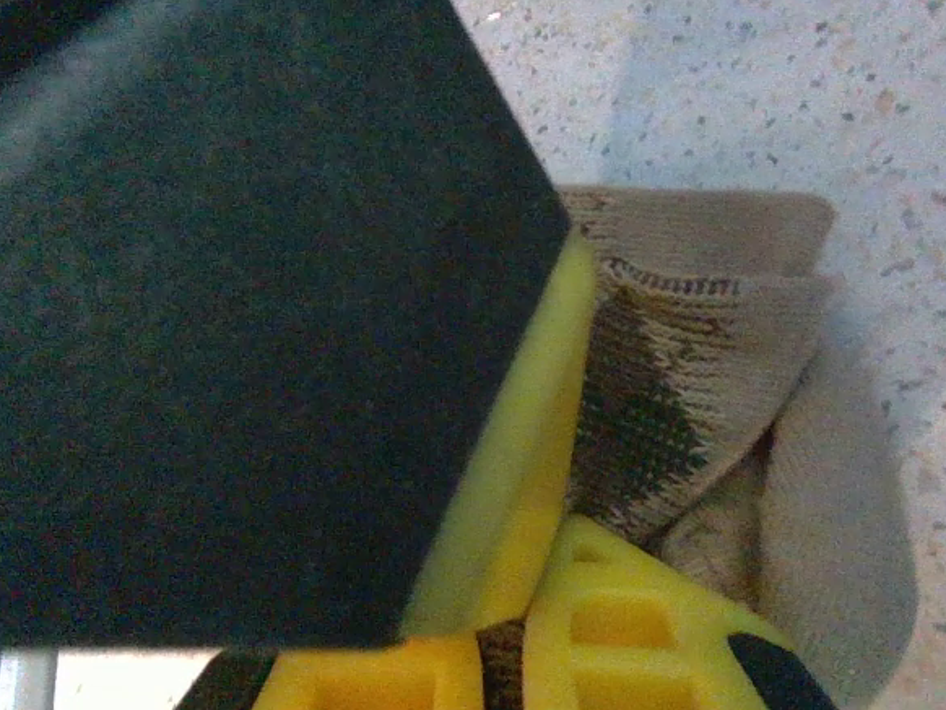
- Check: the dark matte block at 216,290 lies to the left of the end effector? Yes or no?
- Yes
